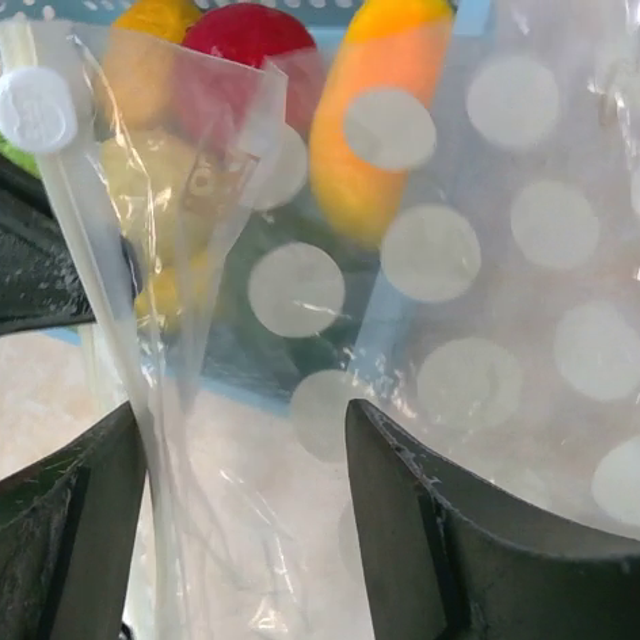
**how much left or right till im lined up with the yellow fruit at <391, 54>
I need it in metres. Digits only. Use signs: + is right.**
0.057

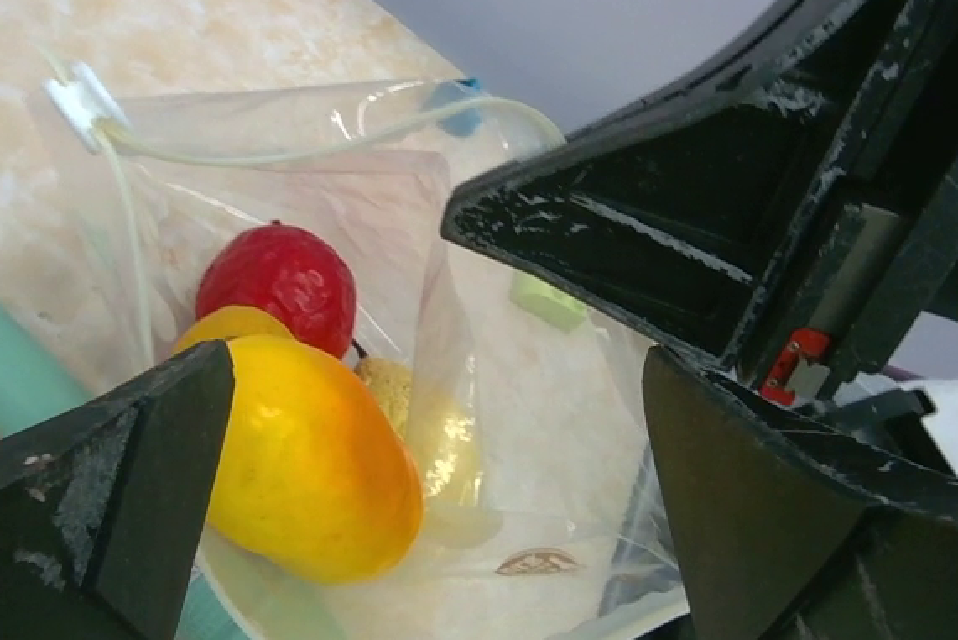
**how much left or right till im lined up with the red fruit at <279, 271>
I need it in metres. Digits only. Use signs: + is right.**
-0.063

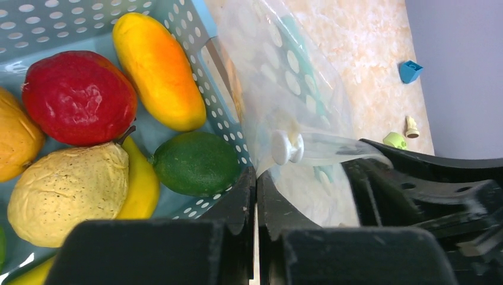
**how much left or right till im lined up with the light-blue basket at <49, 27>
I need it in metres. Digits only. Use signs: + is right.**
-0.161

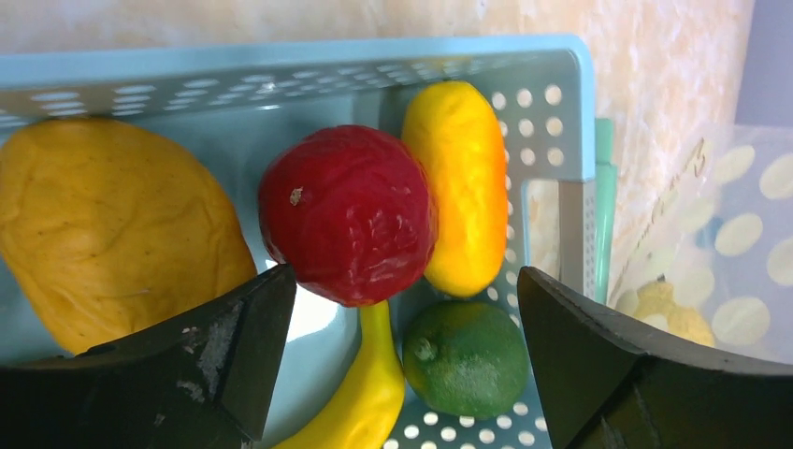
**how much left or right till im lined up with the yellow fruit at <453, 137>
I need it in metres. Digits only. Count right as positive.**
0.022

